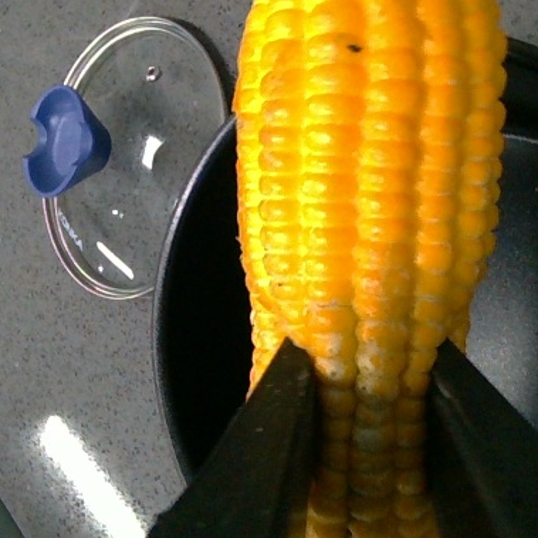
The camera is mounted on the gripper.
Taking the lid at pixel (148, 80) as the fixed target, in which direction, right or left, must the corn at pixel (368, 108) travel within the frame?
left
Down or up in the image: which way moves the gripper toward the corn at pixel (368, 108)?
up
